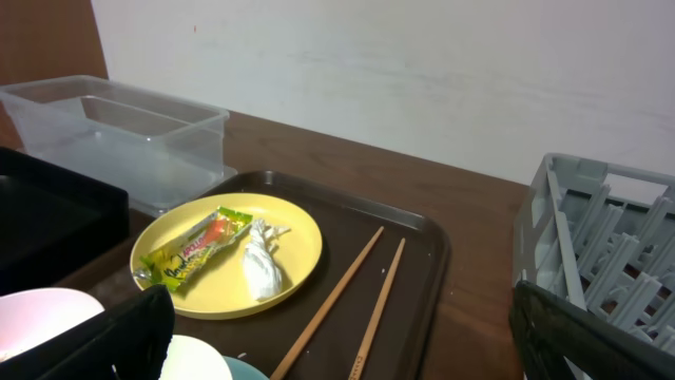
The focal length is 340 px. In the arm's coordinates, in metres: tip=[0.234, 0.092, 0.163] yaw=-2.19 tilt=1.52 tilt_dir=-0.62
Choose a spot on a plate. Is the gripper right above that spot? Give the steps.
Plate: pixel (212, 297)
Spot straight below the gripper: below the image
Gap right in the image ≈ -0.103 m
Gap up in the image ≈ 0.157 m
Image right, in the arm's axes = (cos(yaw), sin(yaw)) = (cos(-2.19), sin(-2.19)) = (-0.580, -0.814)
Image up, in the arm's axes = (-sin(yaw), cos(yaw)) = (0.814, -0.580)
Move = gap right × image right + gap up × image up = -0.103 × (-0.580, -0.814) + 0.157 × (0.814, -0.580) = (0.188, -0.007) m
New position = tip + move = (0.234, 0.092) + (0.188, -0.007) = (0.422, 0.085) m
Distance to move = √(0.188² + (-0.007)²) = 0.188 m
Lined up (within 0.02 m)? 0.188 ≥ 0.02, so no
